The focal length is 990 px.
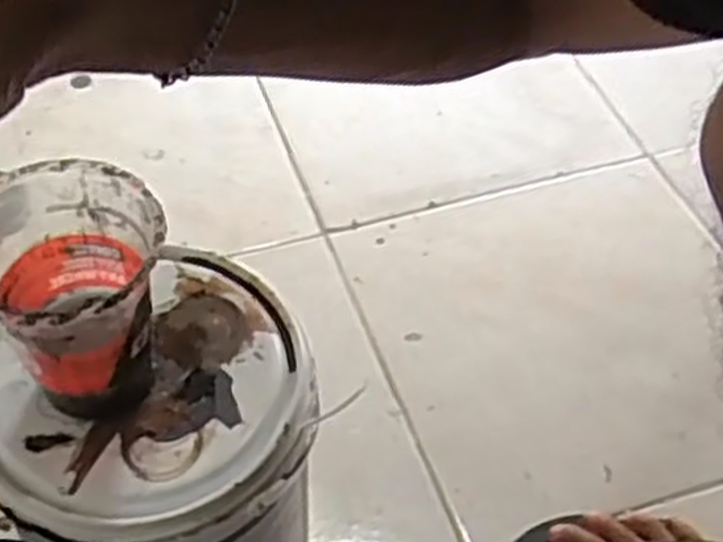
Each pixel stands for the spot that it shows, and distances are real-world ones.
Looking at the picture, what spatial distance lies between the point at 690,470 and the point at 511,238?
0.761 feet

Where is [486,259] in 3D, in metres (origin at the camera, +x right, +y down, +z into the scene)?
(0.100, -0.009, 0.806)

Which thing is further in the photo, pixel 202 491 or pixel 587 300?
pixel 587 300

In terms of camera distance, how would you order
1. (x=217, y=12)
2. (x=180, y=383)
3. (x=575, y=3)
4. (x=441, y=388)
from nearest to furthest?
(x=217, y=12)
(x=575, y=3)
(x=180, y=383)
(x=441, y=388)

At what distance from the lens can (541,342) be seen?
2.493 feet

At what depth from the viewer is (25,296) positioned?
47.8 centimetres

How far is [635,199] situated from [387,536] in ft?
1.26

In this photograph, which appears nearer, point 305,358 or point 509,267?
point 305,358

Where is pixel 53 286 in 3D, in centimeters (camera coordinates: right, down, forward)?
(-15.3, 0.8, 48.5)

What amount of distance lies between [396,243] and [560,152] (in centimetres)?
18.1

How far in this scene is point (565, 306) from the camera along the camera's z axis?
0.79 m

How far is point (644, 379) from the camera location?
0.74 meters

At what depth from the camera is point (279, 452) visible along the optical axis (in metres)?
0.48

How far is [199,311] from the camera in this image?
0.52 m

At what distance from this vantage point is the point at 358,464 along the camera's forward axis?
684 millimetres

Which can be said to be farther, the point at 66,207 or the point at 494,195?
the point at 494,195

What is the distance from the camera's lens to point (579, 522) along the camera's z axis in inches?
24.94

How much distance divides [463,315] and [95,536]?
393 mm

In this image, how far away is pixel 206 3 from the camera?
0.902 feet

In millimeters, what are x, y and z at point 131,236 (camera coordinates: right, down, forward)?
(-108, -16, 460)

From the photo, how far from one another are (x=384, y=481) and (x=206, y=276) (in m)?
0.22

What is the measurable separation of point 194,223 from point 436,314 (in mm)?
219

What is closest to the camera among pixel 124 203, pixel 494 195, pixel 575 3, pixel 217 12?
pixel 217 12
